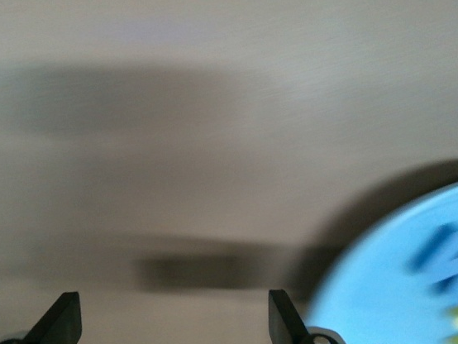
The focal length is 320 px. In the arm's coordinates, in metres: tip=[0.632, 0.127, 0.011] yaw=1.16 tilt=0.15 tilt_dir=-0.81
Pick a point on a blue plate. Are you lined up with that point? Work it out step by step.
Blue plate: at (381, 284)
Where the gripper would land: (178, 276)
Offset right in the image: about 0.111 m
Offset up in the image: about -0.001 m
Image right, in the arm's axes = (cos(yaw), sin(yaw)) = (cos(1.16), sin(1.16)) = (0.399, 0.917)
Image up, in the arm's axes = (-sin(yaw), cos(yaw)) = (-0.917, 0.399)
Move = offset right * image right + offset up * image up = 0.111 * (0.399, 0.917) + (-0.001) * (-0.917, 0.399) = (0.045, 0.101) m
Target = tip + move = (0.632, 0.127) + (0.045, 0.101) = (0.677, 0.228) m
Length of the move = sqrt(0.045^2 + 0.101^2) = 0.111 m
Lined up (within 0.02 m)? 0.111 >= 0.02, so no
